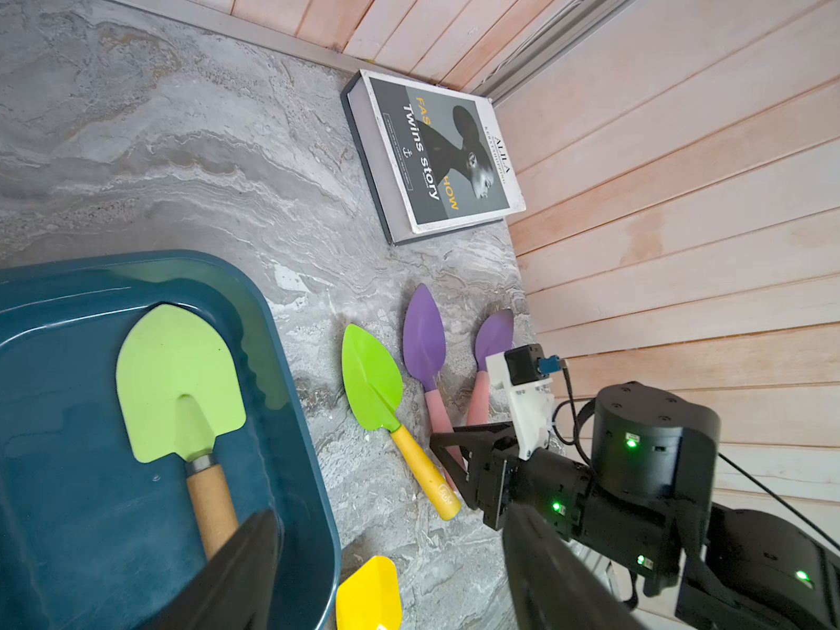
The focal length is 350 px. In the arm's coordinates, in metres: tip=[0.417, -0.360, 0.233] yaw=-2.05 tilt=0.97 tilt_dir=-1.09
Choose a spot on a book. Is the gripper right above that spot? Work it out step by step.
Book: at (440, 176)
Going straight down, the gripper lands at: (209, 467)
Error right in the image ~ 0.211 m
Error up in the image ~ 0.297 m
Image right, in the arm's axes = (cos(yaw), sin(yaw)) = (cos(-2.05), sin(-2.05)) = (-0.461, -0.887)
Image up, in the arm's axes = (-sin(yaw), cos(yaw)) = (0.887, -0.461)
Move = error right * image right + error up * image up = 0.211 * (-0.461, -0.887) + 0.297 * (0.887, -0.461) = (0.166, -0.324) m
Target = tip + move = (0.417, -0.360) + (0.166, -0.324) = (0.583, -0.684) m
Length of the move = sqrt(0.166**2 + (-0.324)**2) = 0.364 m
Lined up (within 0.02 m)? 0.364 >= 0.02, so no
